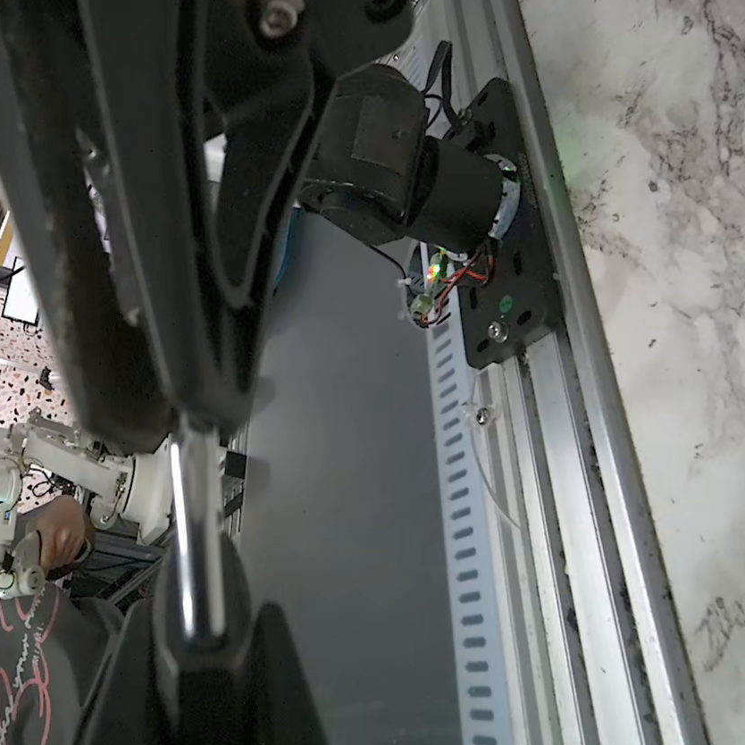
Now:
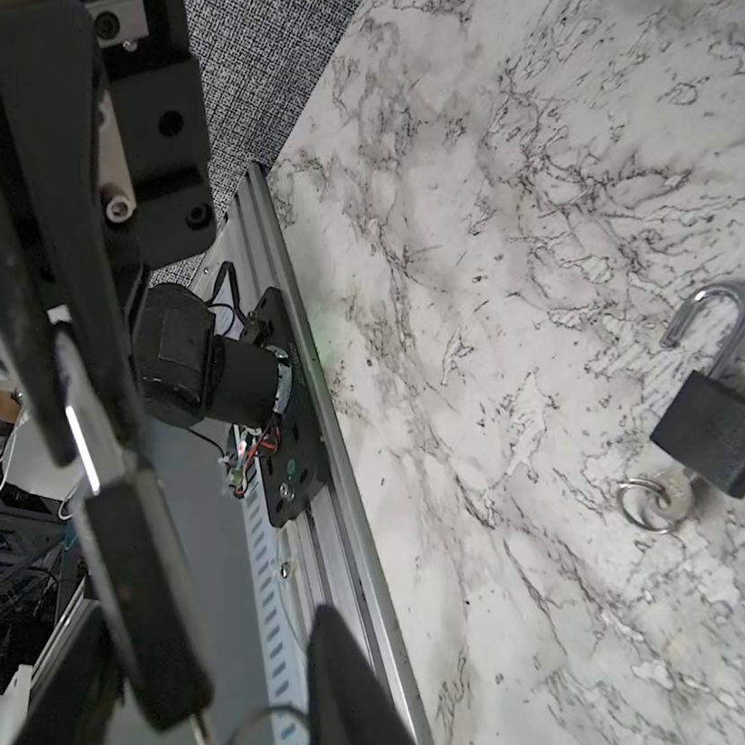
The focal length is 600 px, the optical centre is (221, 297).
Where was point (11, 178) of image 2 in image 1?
moved
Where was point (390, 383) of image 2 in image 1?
[689, 218]
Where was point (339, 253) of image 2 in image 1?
[618, 31]
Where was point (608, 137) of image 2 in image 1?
out of view
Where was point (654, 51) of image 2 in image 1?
out of view
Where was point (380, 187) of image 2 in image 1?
out of view
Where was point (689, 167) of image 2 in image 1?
out of view
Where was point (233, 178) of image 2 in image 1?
out of view
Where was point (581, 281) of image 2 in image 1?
out of view
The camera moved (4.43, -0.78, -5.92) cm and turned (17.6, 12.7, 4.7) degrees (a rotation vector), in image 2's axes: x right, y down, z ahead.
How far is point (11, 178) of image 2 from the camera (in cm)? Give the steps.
Same point in image 1: it moved, so can't triangulate
Depth ≈ 10.3 cm
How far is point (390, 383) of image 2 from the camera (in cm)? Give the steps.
Same point in image 1: (689, 218)
Lens distortion: small
With the camera's turn undone = (689, 218) rotated by (-17.6, -12.7, -4.7) degrees = (504, 374)
Parallax in x = 504 - 390 = 114 px
Pixels from centre = 504 - 221 = 283 px
Depth = (focal length × move right - pixels from centre × move ahead) / parallax = (600 × 4.43 - 283 × (-5.92)) / 114 = (2658 - (-1675.36)) / 114 = 4333.36 / 114 = 38.0 cm
